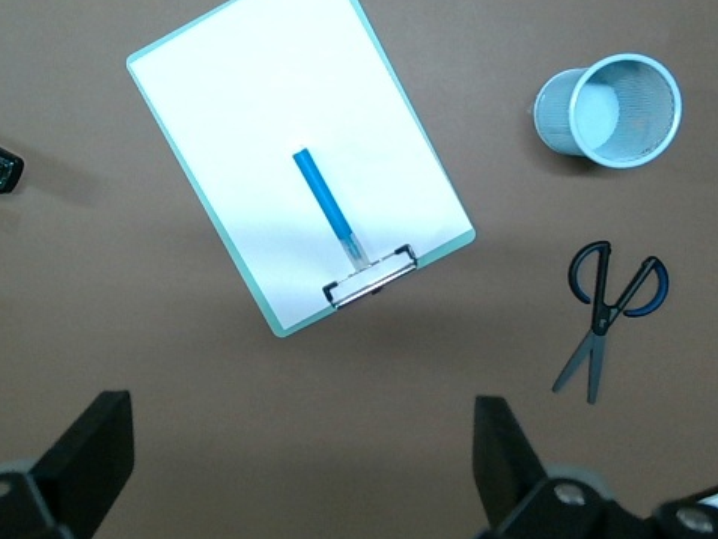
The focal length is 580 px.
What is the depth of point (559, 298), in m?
0.572
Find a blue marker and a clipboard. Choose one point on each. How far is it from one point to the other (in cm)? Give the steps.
Blue marker: at (354, 252), depth ≈ 56.5 cm
Clipboard: at (280, 74), depth ≈ 55.3 cm
Gap in the image plane ≈ 18.3 cm
Depth gap = 56.5 − 55.3 = 1.2 cm
Distance = √(gap in the image plane² + depth gap²) = √(18.3² + 1.2²) = 18.3 cm
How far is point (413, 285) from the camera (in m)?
0.573
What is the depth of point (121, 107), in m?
0.560
